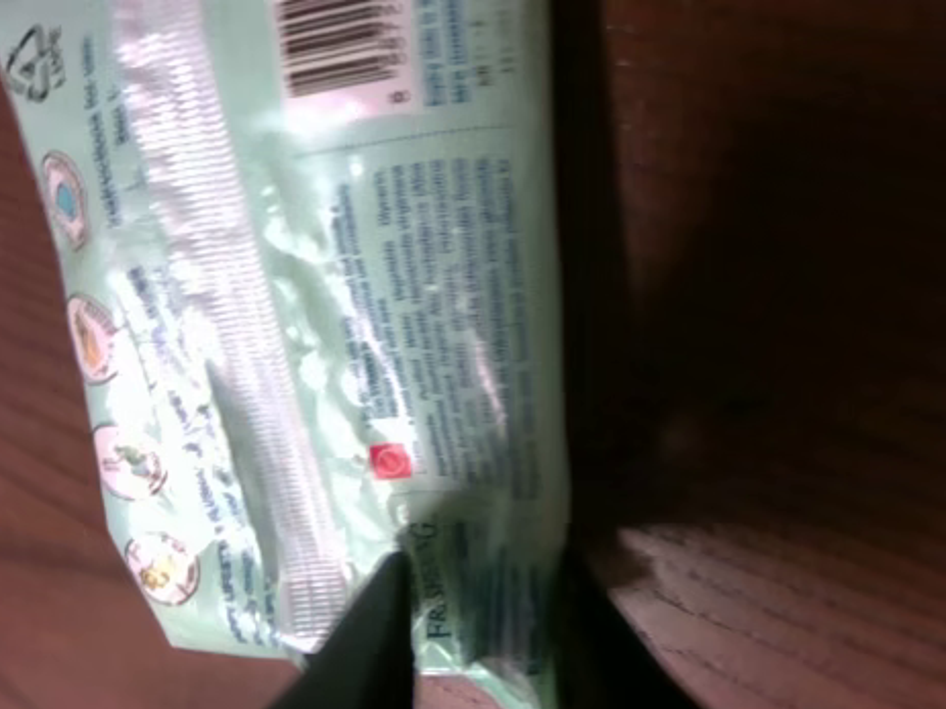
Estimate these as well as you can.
How much distance separates the camera from the printed barcode?
1. 3.4 centimeters
2. 7.1 centimeters
3. 1.7 centimeters
2

Distance between end-effector fingertips and the thin green plastic packet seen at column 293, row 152?
1. 6.5 centimeters
2. 4.0 centimeters
3. 10.7 centimeters
4. 2.4 centimeters
1

Relative to my fingertips, how far to the side is the printed barcode?
left: 1.4 centimeters

up or down, end-effector frame, gripper line to the printed barcode, how far
1. down: 7.4 centimeters
2. up: 7.4 centimeters
2

